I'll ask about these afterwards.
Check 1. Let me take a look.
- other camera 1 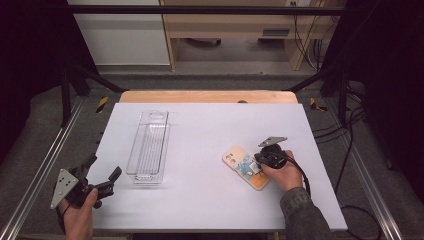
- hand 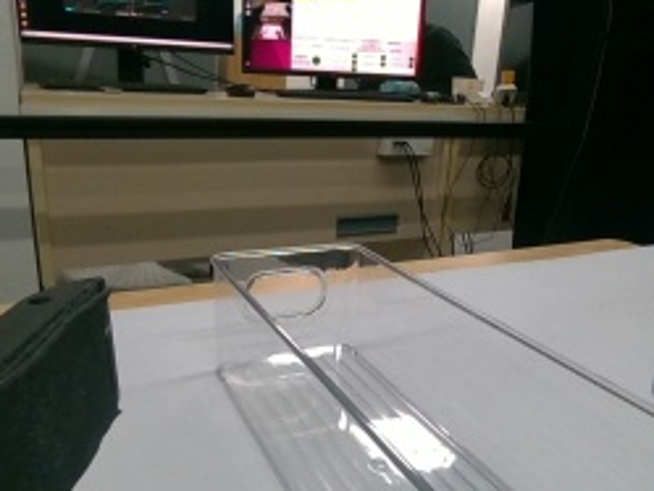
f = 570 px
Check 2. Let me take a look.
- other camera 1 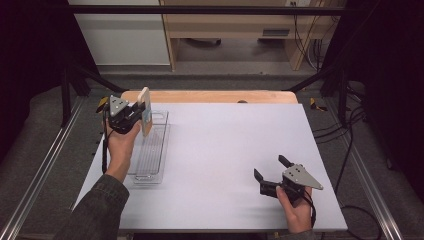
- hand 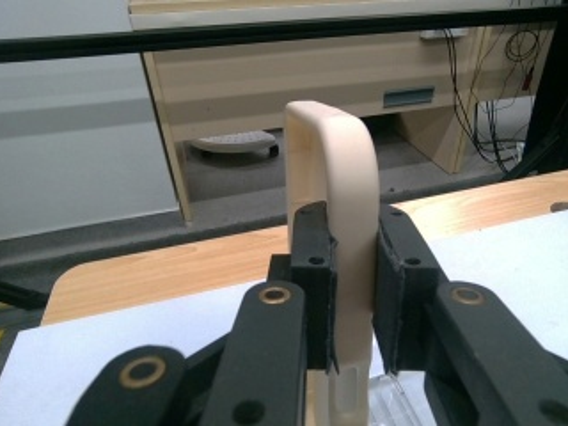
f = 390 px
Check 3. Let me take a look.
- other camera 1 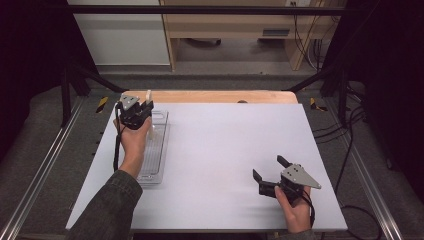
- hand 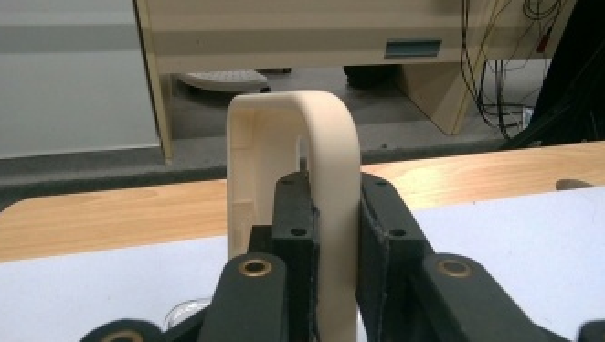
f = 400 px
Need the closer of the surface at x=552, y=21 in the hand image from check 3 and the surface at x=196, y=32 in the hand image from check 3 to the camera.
The surface at x=196, y=32 in the hand image from check 3.
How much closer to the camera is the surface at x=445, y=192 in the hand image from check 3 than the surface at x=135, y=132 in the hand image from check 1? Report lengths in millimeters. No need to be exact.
706 mm.
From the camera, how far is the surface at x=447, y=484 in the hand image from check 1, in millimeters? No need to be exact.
~258 mm.
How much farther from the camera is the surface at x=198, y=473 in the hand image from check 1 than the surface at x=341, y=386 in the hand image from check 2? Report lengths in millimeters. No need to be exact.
155 mm.
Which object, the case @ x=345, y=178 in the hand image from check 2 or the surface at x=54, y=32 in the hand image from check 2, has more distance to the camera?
The surface at x=54, y=32 in the hand image from check 2.
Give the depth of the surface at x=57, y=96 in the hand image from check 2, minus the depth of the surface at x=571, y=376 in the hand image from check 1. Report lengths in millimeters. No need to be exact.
939 mm.
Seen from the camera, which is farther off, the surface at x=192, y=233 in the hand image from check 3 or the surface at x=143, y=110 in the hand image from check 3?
The surface at x=143, y=110 in the hand image from check 3.
